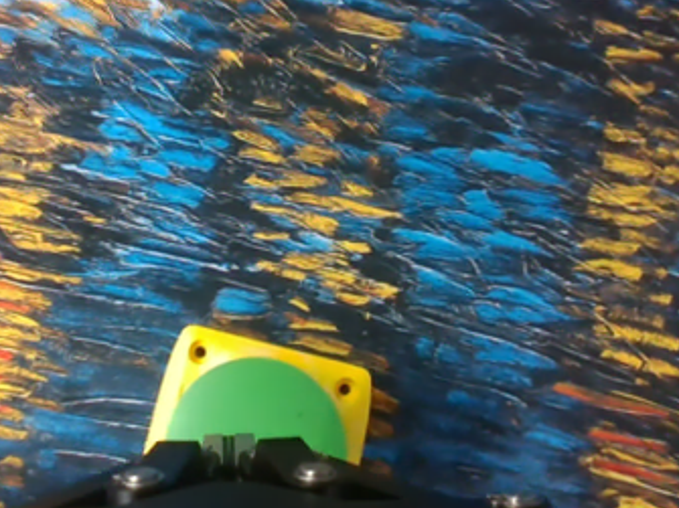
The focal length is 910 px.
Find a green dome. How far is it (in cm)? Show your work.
Location: (264, 403)
Opposite edges: (185, 395), (338, 412)
Size in pixels = √((338 - 185)² + (412 - 395)²) = 154 px
Physical size ≈ 5.1 cm
Distance from the camera = focal length · physical size / size in pixels = 910 · 5.1 / 154 = 30.1 cm
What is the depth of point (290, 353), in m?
0.321
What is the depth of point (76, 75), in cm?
40.5
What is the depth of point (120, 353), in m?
0.385
